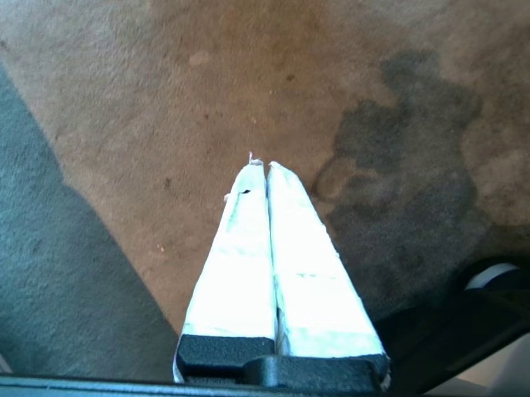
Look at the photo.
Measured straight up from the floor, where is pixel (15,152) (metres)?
0.000 meters.
